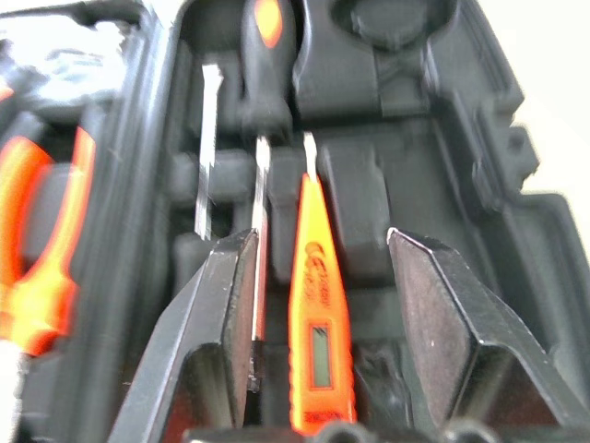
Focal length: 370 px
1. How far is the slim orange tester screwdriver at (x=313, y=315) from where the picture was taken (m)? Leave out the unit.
0.110
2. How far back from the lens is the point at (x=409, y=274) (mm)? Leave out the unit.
125
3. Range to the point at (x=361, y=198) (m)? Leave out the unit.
0.123
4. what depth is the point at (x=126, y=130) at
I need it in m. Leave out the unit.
0.145
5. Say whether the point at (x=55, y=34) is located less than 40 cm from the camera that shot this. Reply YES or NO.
YES
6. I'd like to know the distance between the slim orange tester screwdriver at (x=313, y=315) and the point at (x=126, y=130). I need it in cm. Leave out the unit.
10.5
